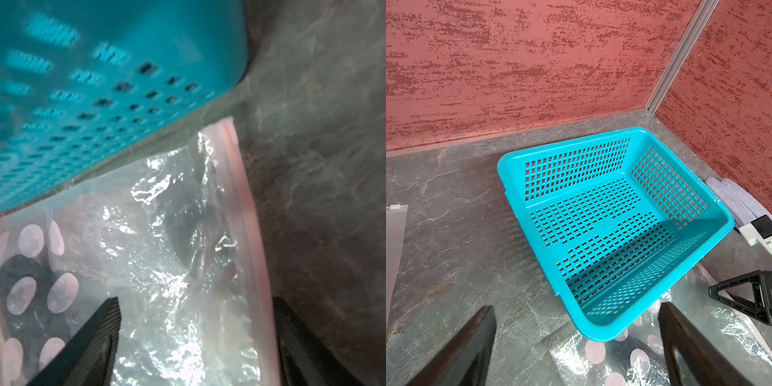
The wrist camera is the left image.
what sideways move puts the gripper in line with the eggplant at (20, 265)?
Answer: Lining my fingers up with the eggplant at (20, 265) takes a sideways move of 16.1 cm to the left.
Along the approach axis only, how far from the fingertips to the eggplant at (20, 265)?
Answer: Along the gripper's pointing direction, the eggplant at (20, 265) lies ahead of the fingertips by 8.6 cm.
